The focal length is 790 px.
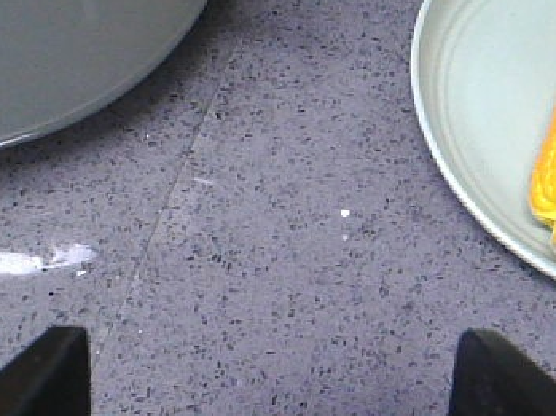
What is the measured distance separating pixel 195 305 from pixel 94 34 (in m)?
0.113

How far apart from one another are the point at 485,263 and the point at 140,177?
0.149 m

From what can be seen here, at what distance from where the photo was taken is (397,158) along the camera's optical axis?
34.6 cm

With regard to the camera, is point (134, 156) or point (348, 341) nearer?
point (348, 341)

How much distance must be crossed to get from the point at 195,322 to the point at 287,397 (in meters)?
0.047

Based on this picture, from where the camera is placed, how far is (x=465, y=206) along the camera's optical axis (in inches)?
12.12

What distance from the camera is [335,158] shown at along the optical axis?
0.345 m

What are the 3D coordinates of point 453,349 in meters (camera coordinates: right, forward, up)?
(0.069, 0.315, -0.056)

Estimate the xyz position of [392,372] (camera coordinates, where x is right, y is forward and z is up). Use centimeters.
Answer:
(4.5, 31.1, -6.4)

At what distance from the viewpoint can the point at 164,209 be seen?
1.093 feet

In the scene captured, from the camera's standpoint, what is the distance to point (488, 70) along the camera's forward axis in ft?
1.166

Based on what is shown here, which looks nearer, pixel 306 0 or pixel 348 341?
pixel 348 341

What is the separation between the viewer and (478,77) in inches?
13.93

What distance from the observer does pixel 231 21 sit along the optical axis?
37.0 cm

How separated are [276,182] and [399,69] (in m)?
0.081

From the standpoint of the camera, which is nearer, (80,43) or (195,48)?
(80,43)

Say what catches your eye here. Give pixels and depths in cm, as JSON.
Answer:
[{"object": "green plate", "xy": [467, 72], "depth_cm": 35.3}]

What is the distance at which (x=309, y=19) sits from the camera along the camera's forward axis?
1.221 feet
